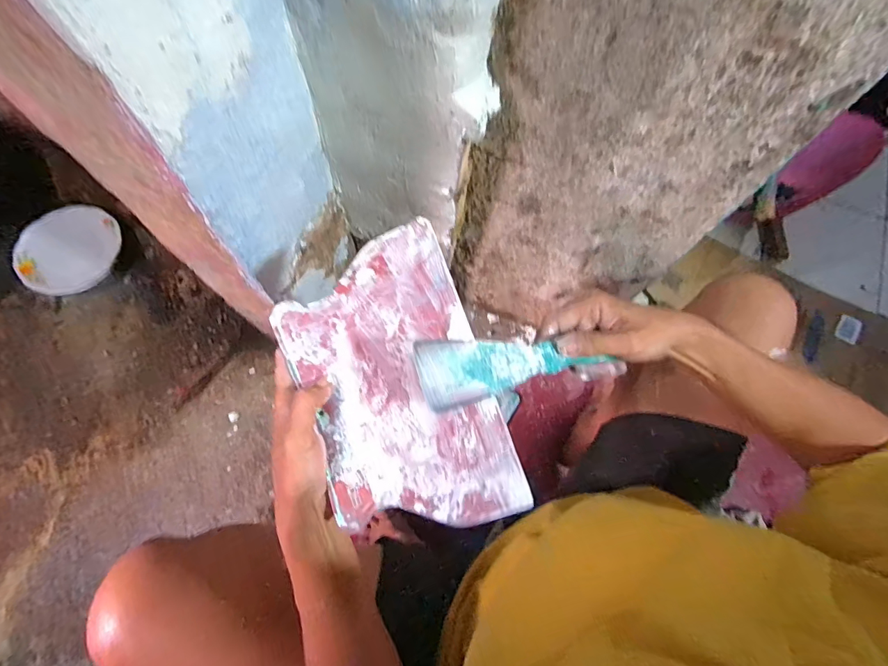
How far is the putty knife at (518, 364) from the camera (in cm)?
31.8
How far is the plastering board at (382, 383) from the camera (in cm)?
31.4
